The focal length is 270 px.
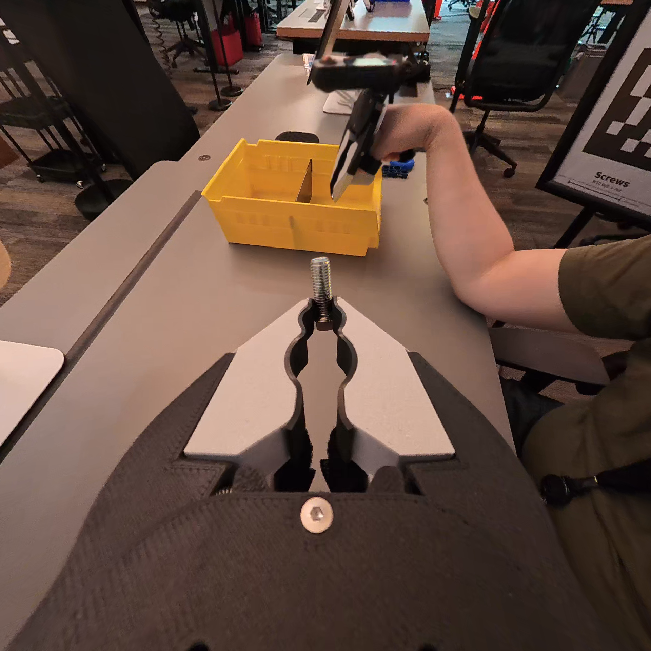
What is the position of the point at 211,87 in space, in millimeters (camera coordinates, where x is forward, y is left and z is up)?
(3123, 1309, 2720)

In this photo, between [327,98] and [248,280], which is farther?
[327,98]

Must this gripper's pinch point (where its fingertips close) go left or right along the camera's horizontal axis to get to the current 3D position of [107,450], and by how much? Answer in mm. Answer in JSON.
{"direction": "left", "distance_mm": 249}

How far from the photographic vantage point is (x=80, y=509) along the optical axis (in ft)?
0.926

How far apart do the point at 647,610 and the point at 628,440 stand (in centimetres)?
14.6

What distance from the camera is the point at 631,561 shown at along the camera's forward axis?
0.263 meters

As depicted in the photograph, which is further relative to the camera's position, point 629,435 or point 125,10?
point 125,10

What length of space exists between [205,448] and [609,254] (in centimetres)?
41.7

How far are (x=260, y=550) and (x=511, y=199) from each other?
240.0 centimetres

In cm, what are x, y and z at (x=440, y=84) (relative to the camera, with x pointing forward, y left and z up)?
(305.9, -128.9, 269.5)

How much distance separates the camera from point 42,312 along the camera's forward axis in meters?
0.425

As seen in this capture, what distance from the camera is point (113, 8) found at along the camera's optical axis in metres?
0.766

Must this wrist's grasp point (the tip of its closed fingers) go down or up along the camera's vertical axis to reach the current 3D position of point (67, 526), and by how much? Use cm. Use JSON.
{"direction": "down", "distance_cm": 21.6}

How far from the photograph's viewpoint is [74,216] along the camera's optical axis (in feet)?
5.676

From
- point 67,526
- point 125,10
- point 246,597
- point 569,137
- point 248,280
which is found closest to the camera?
point 246,597

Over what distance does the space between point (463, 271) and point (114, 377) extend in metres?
0.512

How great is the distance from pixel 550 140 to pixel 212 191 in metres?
3.214

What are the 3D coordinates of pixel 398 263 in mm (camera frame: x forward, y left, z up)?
(501, -133, 113)

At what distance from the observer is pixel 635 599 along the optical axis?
258mm

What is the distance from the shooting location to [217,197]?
0.478m

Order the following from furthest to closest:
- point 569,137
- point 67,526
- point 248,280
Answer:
point 569,137 → point 248,280 → point 67,526

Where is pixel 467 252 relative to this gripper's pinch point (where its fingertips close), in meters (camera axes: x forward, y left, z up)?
(0.239, -0.204, 0.090)

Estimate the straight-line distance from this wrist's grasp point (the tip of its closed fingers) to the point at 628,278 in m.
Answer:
0.330

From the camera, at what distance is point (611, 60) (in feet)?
1.531

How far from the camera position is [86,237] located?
1.733 ft

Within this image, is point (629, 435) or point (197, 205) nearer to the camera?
point (629, 435)

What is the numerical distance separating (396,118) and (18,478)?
639mm
